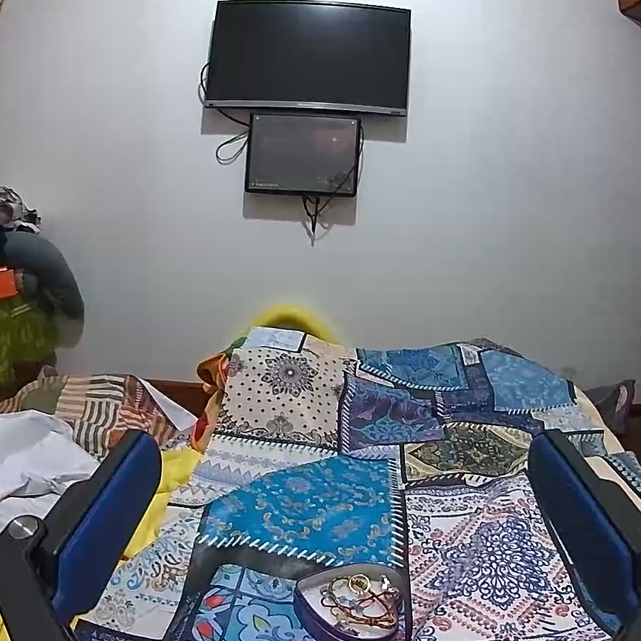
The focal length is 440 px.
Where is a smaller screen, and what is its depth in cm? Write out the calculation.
Position in the image: (304, 155)
Edges: (245, 150), (360, 161)
Apparent span = √((360 - 245)² + (161 - 150)²) = 116 px
Physical span ≈ 40.9 cm
Depth = focal length · physical span / apparent span = 440 · 40.9 / 116 = 155.1 cm
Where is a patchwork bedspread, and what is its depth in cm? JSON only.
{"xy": [300, 500], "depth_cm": 49.8}
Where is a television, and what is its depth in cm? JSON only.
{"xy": [306, 55], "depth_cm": 140.7}
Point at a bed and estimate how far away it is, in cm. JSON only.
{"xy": [487, 534], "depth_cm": 40.8}
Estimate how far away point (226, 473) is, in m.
0.662
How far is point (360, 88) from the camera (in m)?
1.452
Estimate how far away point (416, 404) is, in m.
0.891
